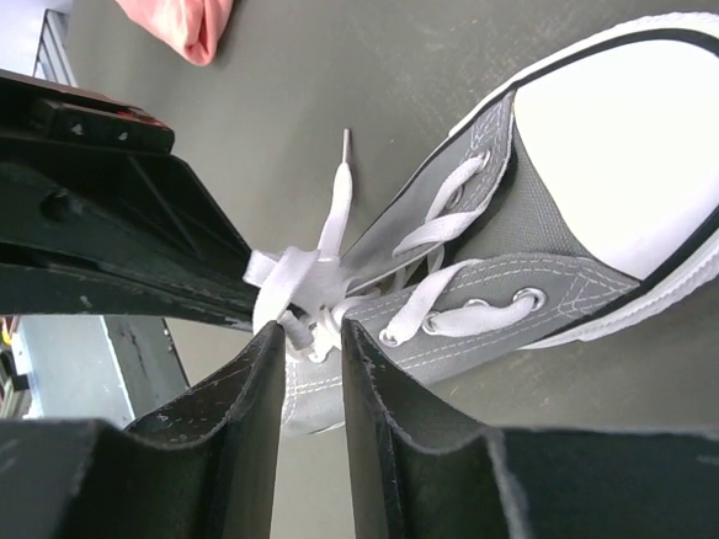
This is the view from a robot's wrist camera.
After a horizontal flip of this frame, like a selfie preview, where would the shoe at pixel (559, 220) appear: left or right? Left.
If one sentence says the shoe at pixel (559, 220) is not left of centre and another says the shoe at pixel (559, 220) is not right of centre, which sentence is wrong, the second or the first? The second.
